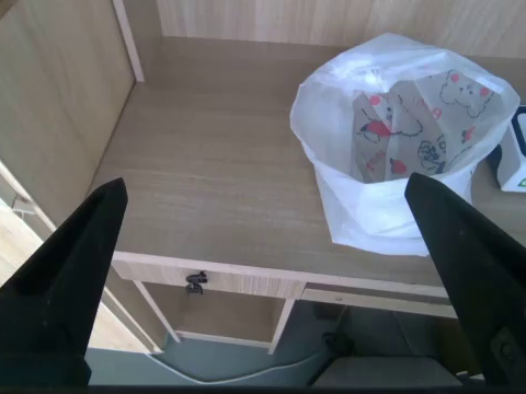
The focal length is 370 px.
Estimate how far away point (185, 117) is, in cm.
59.3
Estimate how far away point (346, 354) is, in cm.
105.7
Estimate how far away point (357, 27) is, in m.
0.657
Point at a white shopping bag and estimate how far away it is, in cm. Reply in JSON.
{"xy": [375, 219], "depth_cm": 40.8}
